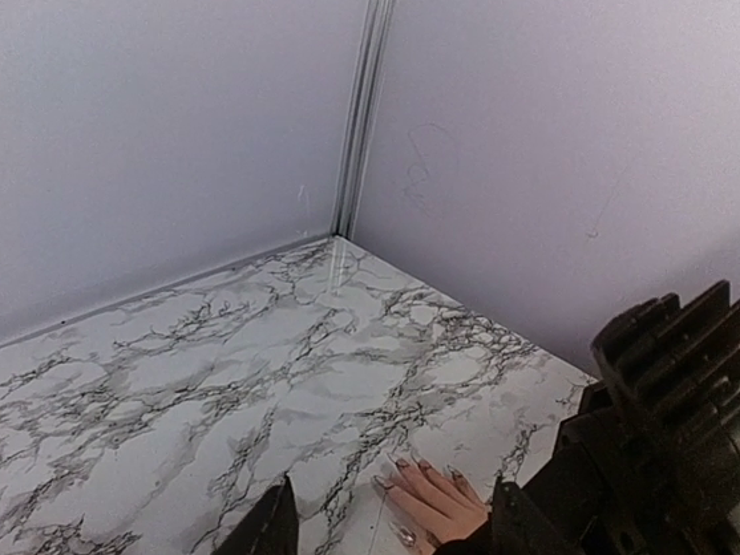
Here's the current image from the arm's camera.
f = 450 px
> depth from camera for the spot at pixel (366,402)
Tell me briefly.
The spot at pixel (366,402) sits about 48.8cm away.
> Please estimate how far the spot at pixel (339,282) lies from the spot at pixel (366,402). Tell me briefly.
I'd say 25.6cm.
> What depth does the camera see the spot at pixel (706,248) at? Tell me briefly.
It's about 48.0cm away.
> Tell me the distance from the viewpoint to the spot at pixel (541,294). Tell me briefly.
Depth: 66.4cm.
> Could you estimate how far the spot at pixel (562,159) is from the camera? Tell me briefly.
It's roughly 58.5cm from the lens.
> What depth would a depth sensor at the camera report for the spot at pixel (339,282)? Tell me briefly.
That's 70.3cm.
